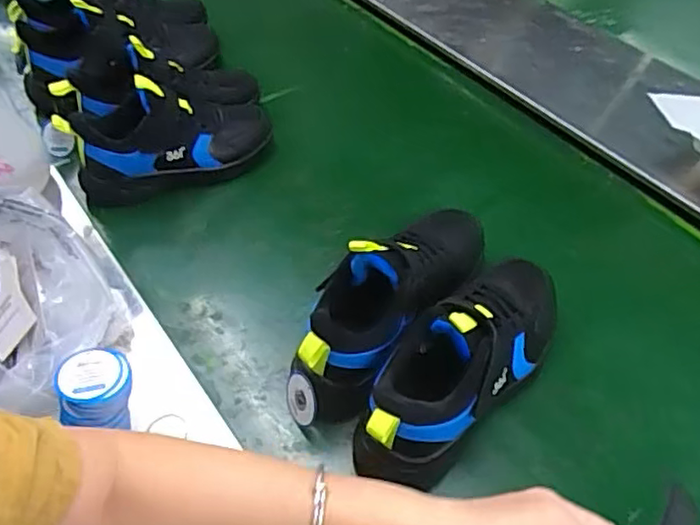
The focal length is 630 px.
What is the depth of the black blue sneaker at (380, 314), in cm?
60.6
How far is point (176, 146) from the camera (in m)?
0.694
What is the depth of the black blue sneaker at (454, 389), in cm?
56.1
